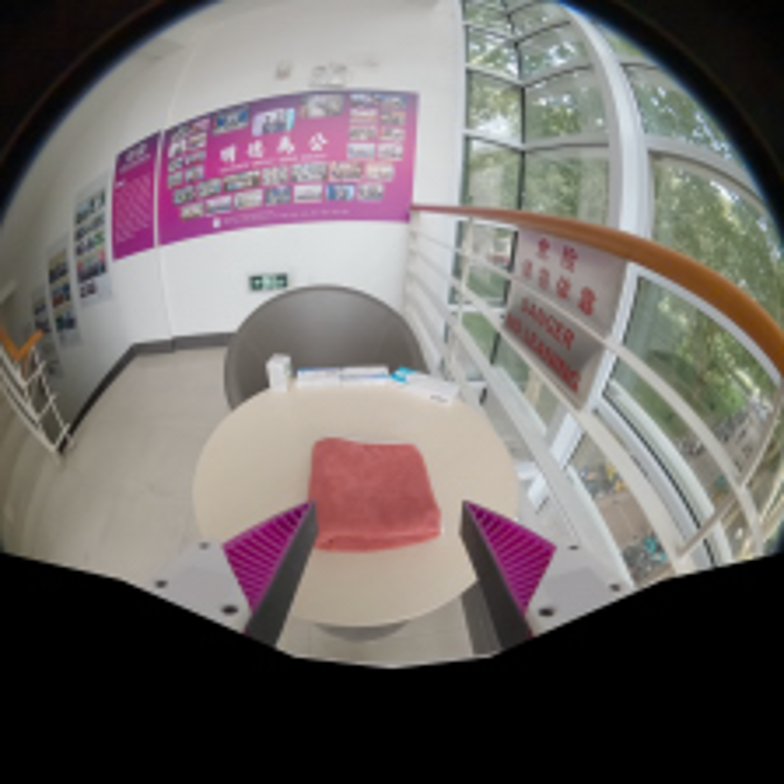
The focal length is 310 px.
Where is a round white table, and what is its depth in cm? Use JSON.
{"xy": [264, 474], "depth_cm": 48.5}
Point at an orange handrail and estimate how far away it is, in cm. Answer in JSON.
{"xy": [617, 243], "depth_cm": 33.9}
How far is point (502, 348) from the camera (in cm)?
283.2
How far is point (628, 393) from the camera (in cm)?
141.4
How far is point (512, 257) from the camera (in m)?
2.349
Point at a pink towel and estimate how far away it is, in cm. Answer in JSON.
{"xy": [376, 488], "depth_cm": 43.1}
